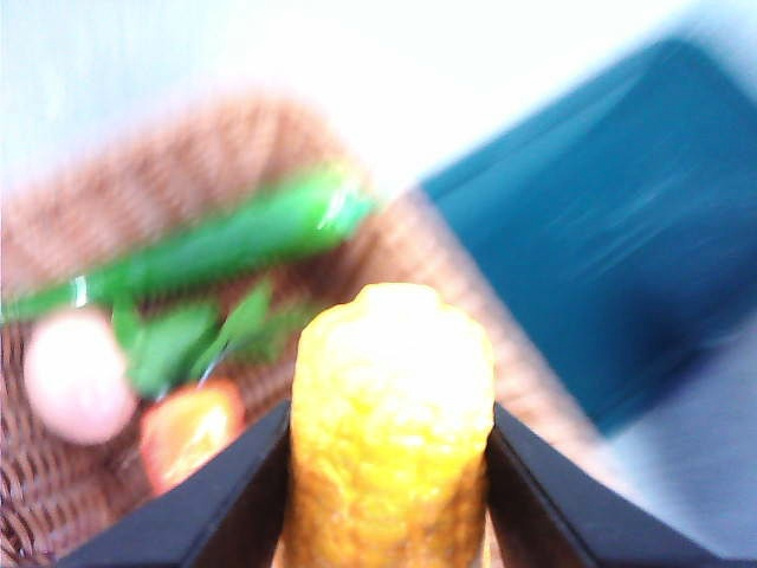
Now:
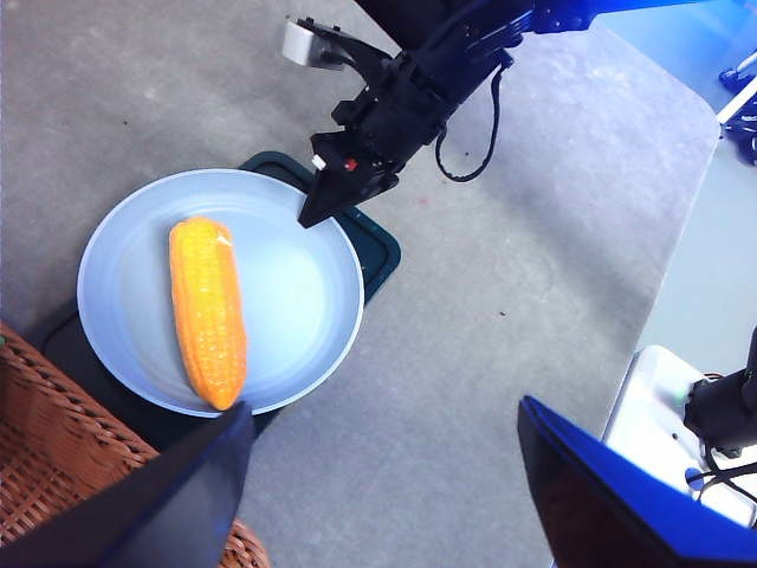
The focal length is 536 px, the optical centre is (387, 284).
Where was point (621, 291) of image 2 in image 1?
out of view
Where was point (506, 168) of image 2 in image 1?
out of view
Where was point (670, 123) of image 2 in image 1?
out of view
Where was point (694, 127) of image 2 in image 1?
out of view
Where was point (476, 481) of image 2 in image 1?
out of view
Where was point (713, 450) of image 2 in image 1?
out of view
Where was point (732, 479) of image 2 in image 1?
out of view
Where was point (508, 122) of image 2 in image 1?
out of view
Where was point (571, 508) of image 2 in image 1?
on the gripper
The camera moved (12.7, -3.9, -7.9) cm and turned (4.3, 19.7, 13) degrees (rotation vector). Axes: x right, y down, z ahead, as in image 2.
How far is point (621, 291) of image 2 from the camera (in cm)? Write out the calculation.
In image 1: out of view, so can't triangulate
Estimated depth ≈ 56.1 cm
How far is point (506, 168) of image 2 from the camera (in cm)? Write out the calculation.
In image 1: out of view, so can't triangulate
Estimated depth ≈ 59.6 cm
